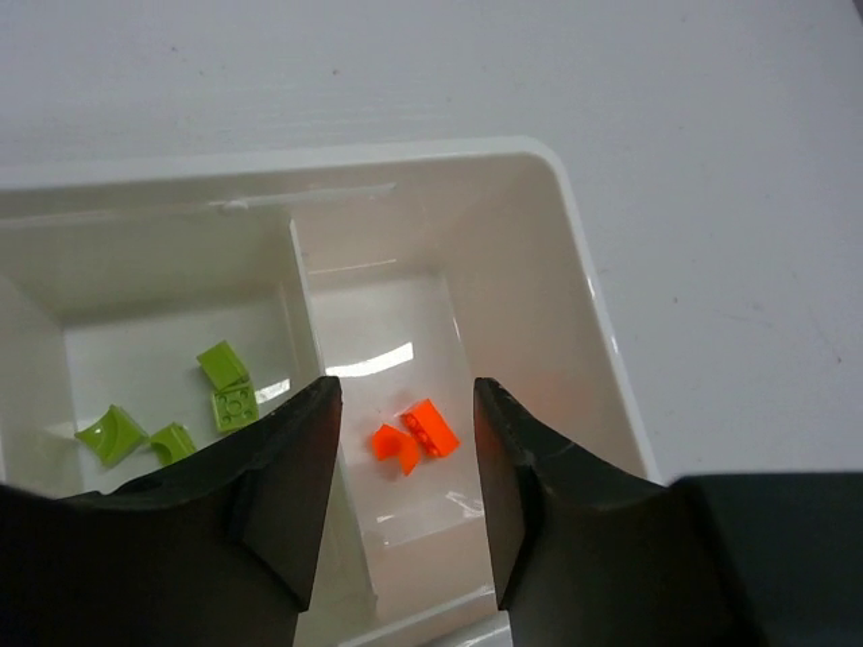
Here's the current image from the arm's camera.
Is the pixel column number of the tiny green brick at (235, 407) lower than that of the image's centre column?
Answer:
Yes.
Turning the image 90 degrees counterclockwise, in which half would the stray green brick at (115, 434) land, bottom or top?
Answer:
Bottom.
